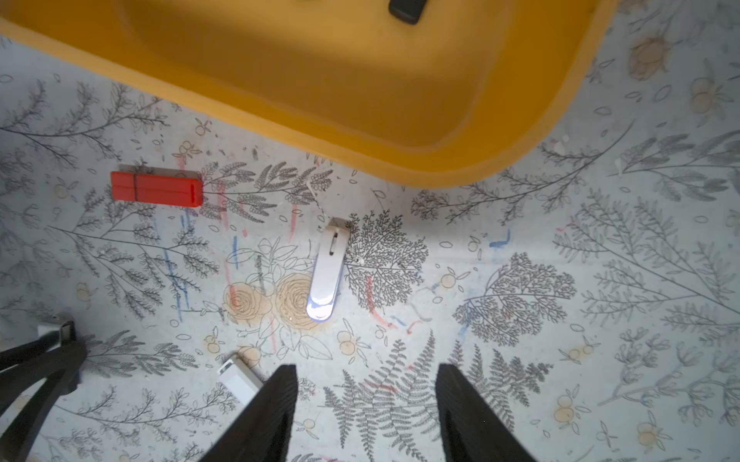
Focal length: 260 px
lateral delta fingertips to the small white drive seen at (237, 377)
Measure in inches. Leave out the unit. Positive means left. 3.6
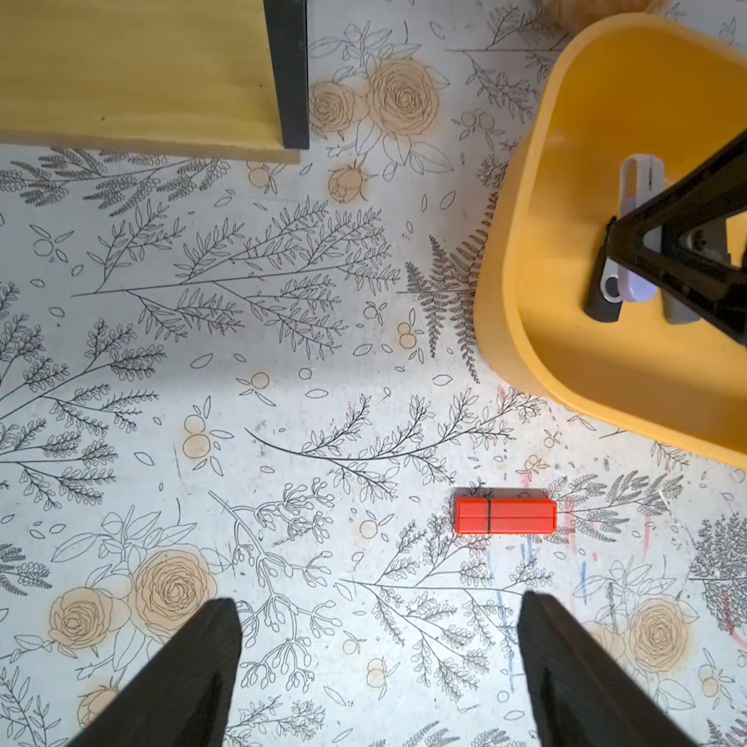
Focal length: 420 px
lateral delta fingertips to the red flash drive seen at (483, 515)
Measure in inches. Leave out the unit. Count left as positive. -2.3
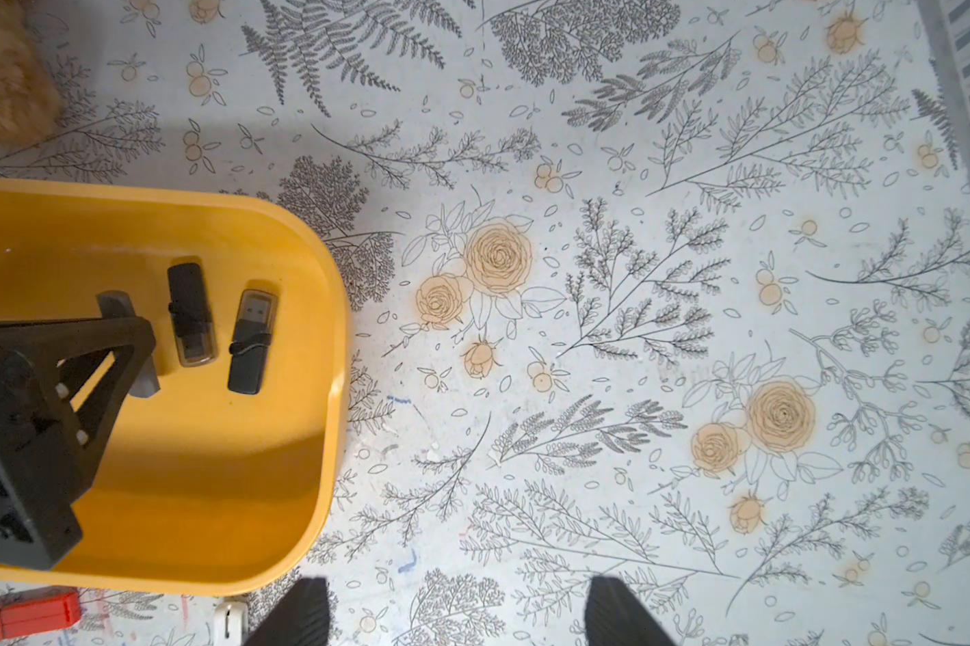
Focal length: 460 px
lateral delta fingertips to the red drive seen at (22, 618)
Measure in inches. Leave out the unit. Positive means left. 9.7
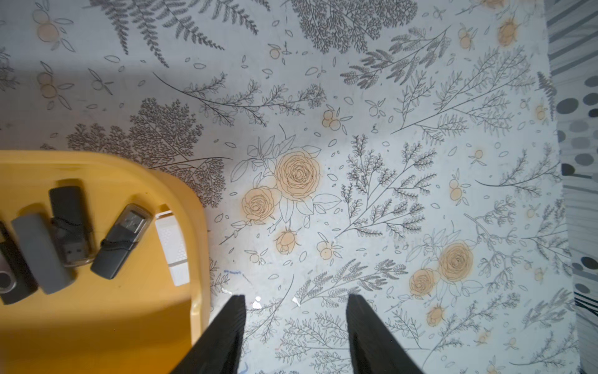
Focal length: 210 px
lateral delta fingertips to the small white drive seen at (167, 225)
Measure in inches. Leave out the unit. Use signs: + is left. 3.9
